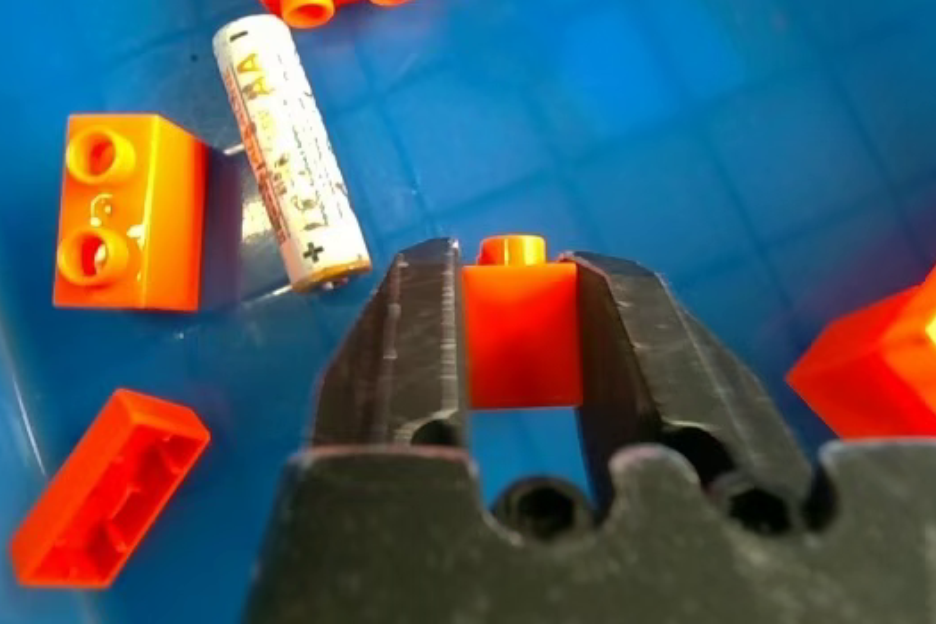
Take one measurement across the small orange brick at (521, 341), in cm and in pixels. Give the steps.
Real size ≈ 2.5 cm
Edges: (516, 235), (525, 408)
Size in pixels = √((525 - 516)² + (408 - 235)²) = 173 px
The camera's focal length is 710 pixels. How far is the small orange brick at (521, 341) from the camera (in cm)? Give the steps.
Distance = focal length · real size / size in pixels = 710 · 2.5 / 173 = 10.3 cm
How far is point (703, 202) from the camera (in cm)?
12.1
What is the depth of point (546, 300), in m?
0.10
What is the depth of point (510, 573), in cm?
4.7
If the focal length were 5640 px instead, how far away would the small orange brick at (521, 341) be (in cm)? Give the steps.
Distance = focal length · real size / size in pixels = 5640 · 2.5 / 173 = 81.5 cm
